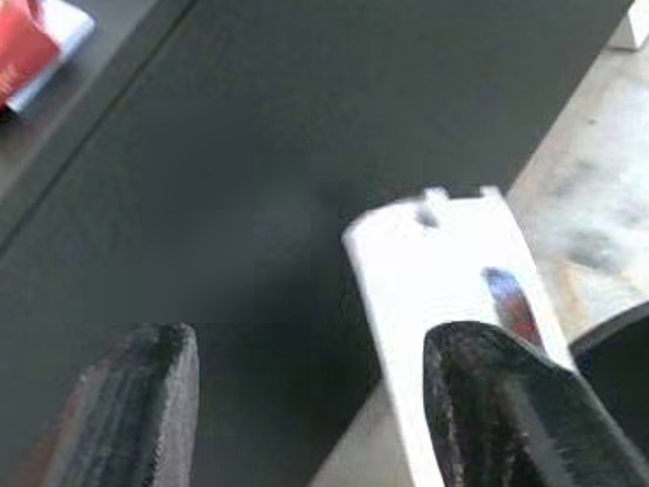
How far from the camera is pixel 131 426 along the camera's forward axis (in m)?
0.066

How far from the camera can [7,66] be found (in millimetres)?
339

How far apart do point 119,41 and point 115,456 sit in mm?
285

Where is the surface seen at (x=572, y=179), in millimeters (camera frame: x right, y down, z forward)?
(266, -68, 803)

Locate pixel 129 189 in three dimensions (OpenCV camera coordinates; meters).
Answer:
(-0.094, -0.026, 0.340)

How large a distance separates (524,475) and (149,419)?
0.118 feet

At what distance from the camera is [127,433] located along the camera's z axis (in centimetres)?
6.5

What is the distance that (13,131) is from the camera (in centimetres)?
33.2

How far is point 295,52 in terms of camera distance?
37.5 cm

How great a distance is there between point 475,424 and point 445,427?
0.011m

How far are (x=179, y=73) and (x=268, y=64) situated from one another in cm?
5.2

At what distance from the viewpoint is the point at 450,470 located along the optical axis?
9.1cm

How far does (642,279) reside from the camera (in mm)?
715

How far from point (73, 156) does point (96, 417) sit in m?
0.271

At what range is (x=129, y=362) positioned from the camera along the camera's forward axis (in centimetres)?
7.6

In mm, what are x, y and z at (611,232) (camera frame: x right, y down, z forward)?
(290, -10, 753)

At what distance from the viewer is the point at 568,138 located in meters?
0.830
